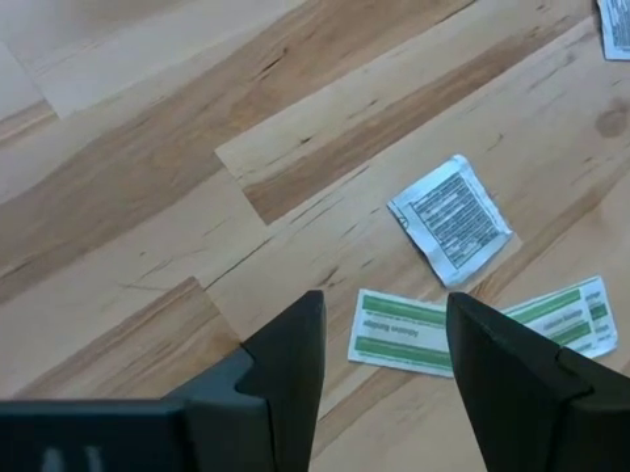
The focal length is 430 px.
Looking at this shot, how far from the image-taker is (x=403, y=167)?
0.729 ft

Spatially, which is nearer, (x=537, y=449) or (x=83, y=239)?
(x=537, y=449)

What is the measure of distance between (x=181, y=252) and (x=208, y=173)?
0.038m

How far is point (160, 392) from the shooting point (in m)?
0.185

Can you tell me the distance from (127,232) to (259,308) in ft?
0.217

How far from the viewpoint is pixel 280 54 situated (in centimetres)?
21.8

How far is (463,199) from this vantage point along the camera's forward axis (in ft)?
0.731

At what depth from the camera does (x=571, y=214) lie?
0.238 meters

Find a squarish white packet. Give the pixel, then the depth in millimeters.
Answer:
(450,216), 219 millimeters

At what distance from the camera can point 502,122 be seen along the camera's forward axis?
23.8 centimetres

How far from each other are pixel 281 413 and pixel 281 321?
0.025 metres

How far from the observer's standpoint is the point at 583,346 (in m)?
0.225

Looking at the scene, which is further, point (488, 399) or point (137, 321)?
point (137, 321)

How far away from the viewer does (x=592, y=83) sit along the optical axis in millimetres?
256

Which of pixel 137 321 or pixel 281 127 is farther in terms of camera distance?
pixel 281 127

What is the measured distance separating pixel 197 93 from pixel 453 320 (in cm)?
16.7

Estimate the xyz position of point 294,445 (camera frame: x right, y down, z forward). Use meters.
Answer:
(-0.003, 0.036, 0.072)

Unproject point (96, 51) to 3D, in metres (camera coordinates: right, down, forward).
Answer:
(-0.098, -0.084, 0.201)
